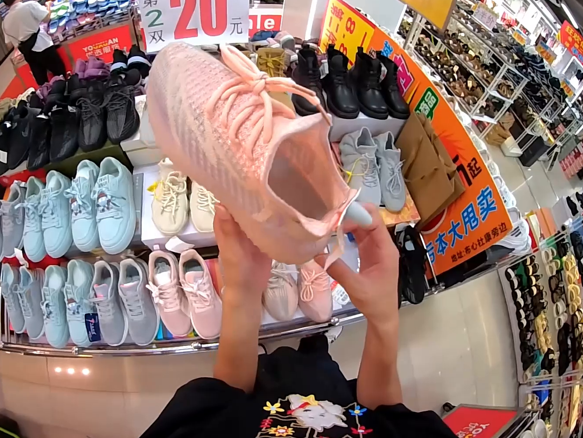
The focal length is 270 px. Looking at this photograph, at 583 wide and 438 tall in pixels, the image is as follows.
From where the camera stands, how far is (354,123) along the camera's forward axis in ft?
2.608

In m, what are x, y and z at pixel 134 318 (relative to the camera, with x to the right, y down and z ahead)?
(-0.395, 0.254, 0.569)

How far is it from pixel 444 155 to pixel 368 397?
0.689m

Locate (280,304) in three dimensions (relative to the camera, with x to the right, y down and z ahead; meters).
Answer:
(-0.027, 0.219, 0.669)

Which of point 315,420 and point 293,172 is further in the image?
point 315,420

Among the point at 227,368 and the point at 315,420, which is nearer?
the point at 315,420

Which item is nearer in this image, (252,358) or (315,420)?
(315,420)

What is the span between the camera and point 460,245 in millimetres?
697

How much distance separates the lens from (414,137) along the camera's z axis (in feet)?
2.532

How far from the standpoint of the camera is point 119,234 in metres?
0.553

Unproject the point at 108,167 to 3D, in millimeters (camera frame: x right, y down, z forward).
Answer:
(-505, -151, 615)

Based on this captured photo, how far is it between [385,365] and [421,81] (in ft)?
2.713

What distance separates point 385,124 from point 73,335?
1.147m

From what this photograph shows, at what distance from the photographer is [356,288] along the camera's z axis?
254 mm

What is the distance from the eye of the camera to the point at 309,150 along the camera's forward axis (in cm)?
22.3

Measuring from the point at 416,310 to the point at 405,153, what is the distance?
128.6 centimetres

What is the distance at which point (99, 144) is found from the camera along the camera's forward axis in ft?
1.857

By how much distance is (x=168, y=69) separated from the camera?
0.594 ft

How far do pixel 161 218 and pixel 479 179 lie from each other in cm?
83.0

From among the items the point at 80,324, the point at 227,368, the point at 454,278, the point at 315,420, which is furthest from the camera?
the point at 454,278

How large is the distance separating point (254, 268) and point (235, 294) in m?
0.038

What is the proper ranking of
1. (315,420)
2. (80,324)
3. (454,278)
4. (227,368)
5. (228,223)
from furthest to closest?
(454,278), (80,324), (227,368), (315,420), (228,223)

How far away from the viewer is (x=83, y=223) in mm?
533
